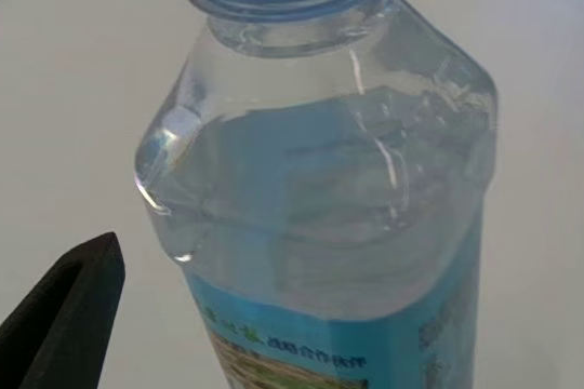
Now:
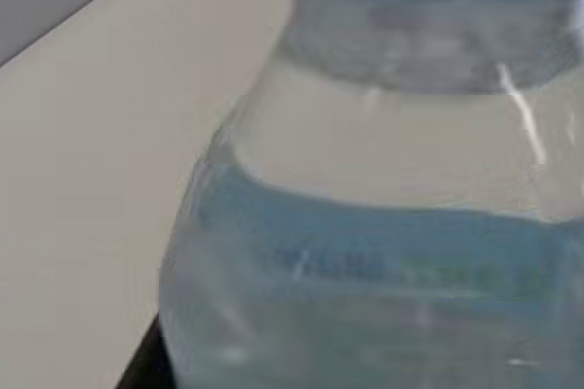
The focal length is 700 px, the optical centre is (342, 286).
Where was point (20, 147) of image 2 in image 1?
[9, 76]
